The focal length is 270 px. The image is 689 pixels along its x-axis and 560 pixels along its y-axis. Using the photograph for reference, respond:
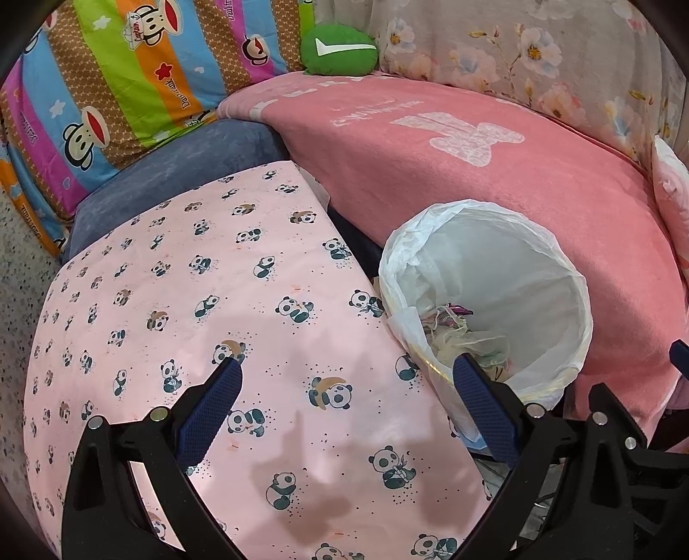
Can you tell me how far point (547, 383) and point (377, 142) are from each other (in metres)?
0.42

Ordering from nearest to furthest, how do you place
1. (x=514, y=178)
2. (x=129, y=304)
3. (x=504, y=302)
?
(x=129, y=304)
(x=514, y=178)
(x=504, y=302)

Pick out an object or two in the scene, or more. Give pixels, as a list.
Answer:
- striped monkey-print fabric [129, 86]

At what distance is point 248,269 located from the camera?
0.29 meters

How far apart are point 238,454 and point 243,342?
0.10m

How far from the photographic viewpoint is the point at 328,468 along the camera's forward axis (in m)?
0.16

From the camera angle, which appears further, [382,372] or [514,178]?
[514,178]

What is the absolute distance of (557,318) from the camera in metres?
0.26

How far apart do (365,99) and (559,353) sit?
71.0cm

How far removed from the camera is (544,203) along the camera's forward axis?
28.3 cm

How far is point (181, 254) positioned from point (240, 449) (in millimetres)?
268

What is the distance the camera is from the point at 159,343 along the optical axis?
231mm

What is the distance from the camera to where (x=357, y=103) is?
0.57m

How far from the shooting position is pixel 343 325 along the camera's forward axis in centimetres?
23.7

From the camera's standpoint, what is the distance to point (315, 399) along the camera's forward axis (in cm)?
19.6

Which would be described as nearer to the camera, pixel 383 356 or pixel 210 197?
pixel 383 356

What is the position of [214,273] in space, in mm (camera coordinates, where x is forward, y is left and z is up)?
(290, 156, 7)

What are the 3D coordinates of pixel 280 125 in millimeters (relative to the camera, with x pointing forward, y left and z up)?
(608, 174, 411)
